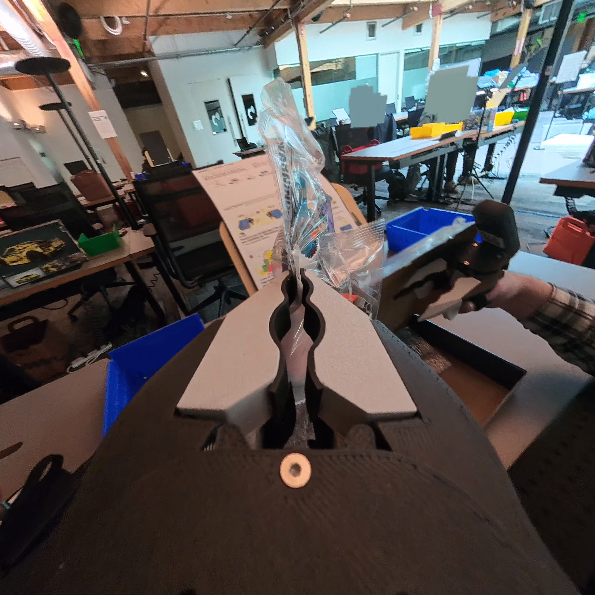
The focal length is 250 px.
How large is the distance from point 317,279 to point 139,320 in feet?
8.104

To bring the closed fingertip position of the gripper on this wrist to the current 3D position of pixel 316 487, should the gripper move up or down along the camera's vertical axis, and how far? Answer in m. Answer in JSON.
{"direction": "down", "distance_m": 0.051}

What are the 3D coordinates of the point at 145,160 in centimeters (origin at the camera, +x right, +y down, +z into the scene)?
(-284.2, -256.3, 467.7)

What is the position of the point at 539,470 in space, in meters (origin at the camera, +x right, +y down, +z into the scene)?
(0.335, 0.240, 0.346)

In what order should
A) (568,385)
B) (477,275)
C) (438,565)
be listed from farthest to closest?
(568,385) → (477,275) → (438,565)

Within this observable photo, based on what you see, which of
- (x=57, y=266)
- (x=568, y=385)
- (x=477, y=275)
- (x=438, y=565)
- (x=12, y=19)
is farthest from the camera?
(x=12, y=19)

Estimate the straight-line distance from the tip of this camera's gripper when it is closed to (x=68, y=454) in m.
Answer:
0.615

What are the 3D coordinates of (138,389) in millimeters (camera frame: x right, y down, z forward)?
(-376, 217, 589)

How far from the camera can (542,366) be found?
0.488m

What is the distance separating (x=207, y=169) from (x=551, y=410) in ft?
2.865

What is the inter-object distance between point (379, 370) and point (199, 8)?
7.285 meters

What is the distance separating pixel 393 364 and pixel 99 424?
657 mm

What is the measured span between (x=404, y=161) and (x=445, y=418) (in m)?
2.842

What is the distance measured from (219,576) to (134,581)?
0.50 inches

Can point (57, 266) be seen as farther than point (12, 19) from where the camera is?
No

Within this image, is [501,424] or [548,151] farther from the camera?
[548,151]

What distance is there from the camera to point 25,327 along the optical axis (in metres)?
1.834

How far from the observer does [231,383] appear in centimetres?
7.1

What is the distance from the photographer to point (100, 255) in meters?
1.625

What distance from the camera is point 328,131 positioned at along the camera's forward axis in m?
3.898

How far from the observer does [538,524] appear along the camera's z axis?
1.001ft

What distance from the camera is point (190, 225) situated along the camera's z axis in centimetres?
142.9

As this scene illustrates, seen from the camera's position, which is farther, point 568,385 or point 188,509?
point 568,385

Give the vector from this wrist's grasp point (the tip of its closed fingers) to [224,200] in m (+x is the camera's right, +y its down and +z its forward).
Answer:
(-0.165, -0.203, 0.408)

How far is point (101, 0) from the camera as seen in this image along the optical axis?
161.59 inches

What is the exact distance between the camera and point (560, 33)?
1.092m

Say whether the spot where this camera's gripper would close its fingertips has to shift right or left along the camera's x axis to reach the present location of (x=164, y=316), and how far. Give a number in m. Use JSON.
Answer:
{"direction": "left", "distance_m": 1.116}
